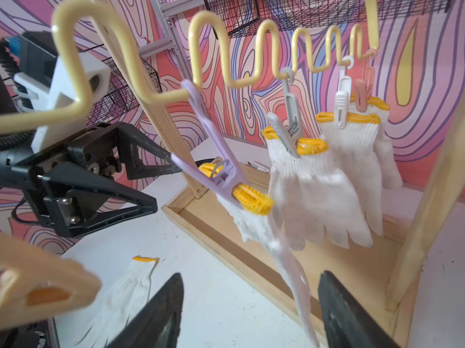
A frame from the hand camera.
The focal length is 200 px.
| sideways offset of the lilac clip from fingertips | Left: 2.1cm. |
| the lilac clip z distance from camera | 13.5cm. |
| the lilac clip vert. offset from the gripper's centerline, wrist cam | Up: 2.1cm. |
